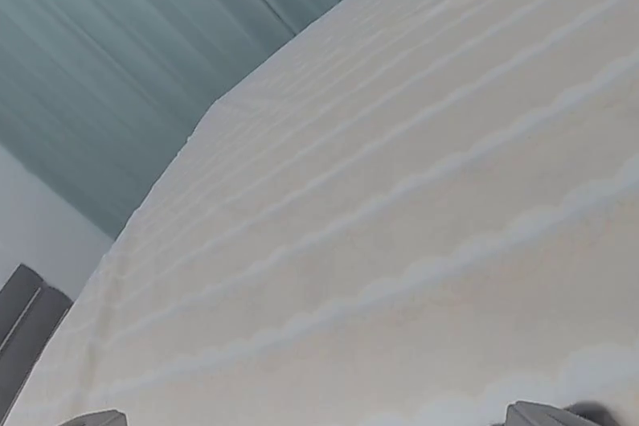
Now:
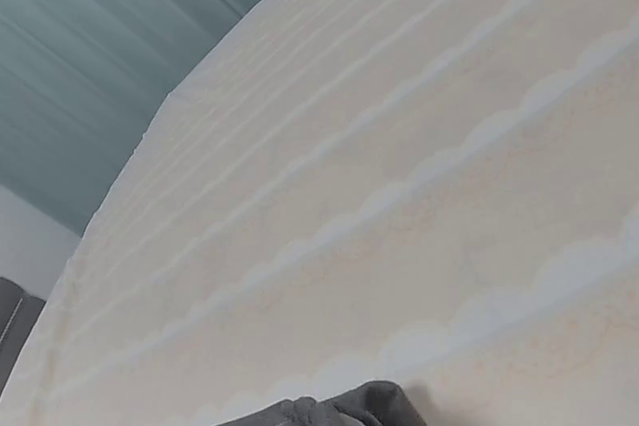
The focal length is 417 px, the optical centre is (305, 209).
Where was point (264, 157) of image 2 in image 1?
[365, 171]
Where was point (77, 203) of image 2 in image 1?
[107, 200]
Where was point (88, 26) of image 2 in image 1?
[140, 26]
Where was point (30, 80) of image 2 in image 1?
[76, 73]
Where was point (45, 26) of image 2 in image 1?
[97, 21]
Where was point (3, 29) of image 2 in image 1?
[54, 19]
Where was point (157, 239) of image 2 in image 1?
[230, 244]
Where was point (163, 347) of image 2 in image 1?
[256, 357]
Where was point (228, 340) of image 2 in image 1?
[352, 355]
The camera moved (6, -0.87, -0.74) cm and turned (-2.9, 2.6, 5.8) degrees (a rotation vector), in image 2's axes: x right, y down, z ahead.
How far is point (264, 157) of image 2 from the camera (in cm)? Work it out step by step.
Same point in image 1: (365, 171)
Lens distortion: small
Without the rotation = (365, 171) rotated by (2.9, -2.6, -5.8) degrees = (341, 145)
Shift in x = 341 - 264 = 77 px
Pixels from centre = 341 - 305 = 36 px
Depth = (focal length * move right - pixels from centre * move ahead) / shift = (417 * 6 - 36 * (-0.74)) / 77 = (2502 - (-26.64)) / 77 = 2528.64 / 77 = 32.8 cm
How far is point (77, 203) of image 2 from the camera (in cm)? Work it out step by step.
Same point in image 1: (107, 200)
Lens distortion: too large to triangulate
Depth: about 213.1 cm
